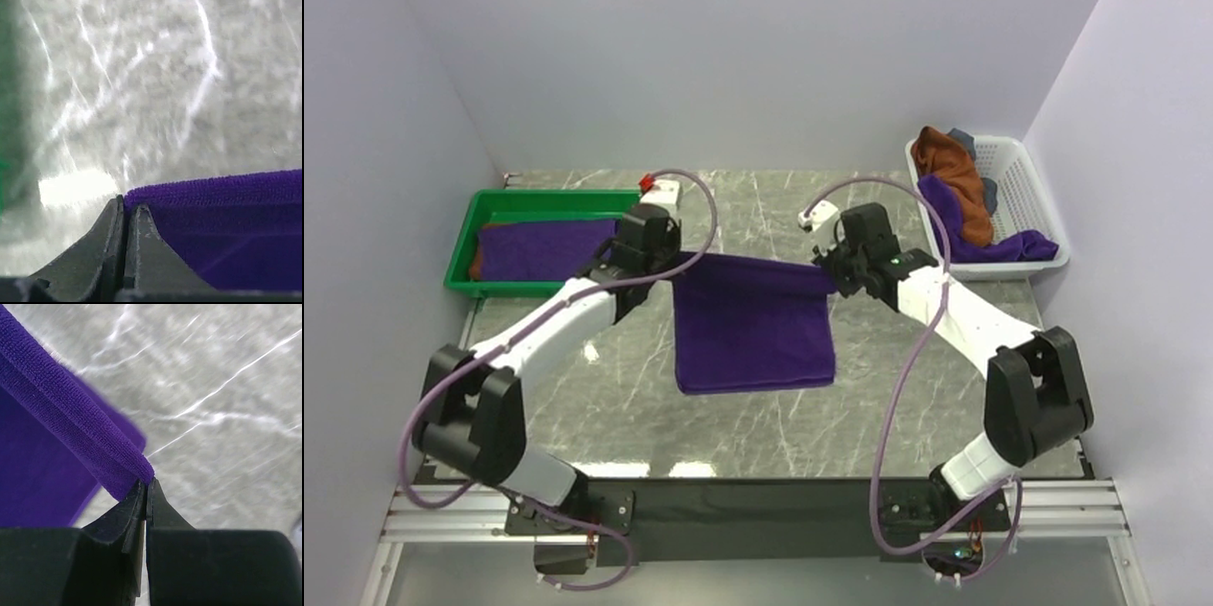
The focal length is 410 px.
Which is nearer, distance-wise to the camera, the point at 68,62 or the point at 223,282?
the point at 223,282

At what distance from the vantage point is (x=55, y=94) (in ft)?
0.994

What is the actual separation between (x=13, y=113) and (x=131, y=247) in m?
0.226

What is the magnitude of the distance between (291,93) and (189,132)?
8.4cm

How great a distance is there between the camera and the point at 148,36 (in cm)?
31.3

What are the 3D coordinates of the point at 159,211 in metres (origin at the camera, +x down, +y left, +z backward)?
(0.022, -0.003, -0.149)

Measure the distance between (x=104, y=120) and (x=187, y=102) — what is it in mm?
63

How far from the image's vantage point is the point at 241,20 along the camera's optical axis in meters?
0.318

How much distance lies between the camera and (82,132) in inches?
11.82

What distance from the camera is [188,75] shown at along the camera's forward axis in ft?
1.016

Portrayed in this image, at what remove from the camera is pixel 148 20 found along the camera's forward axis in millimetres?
314

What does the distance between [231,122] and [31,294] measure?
28.0 cm

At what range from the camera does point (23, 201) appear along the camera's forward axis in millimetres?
291

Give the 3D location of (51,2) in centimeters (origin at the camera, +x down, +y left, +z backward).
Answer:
(-11.3, 7.6, -31.3)

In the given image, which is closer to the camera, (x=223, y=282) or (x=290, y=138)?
(x=223, y=282)

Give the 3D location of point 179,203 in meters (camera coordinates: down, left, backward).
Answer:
(0.019, -0.010, -0.148)

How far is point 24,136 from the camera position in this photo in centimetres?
29.8

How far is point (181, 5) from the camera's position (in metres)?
0.317

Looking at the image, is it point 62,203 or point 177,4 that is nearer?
point 62,203

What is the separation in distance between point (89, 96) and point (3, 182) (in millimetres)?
88

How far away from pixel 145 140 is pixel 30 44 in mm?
113
